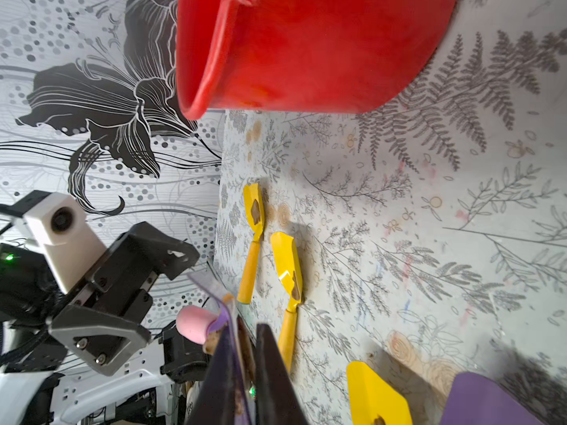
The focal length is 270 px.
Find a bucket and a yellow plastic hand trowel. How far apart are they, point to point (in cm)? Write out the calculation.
Bucket: pixel (309, 29), depth ≈ 16.1 cm
Yellow plastic hand trowel: pixel (378, 404), depth ≈ 23.8 cm
Gap across the image ≈ 28.1 cm
Depth gap = 23.8 - 16.1 = 7.7 cm
Distance = √(gap across the image² + depth gap²) = √(28.1² + 7.7²) = 29.1 cm
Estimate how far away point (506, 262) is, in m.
0.17
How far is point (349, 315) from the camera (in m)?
0.29
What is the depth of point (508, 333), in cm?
16.6
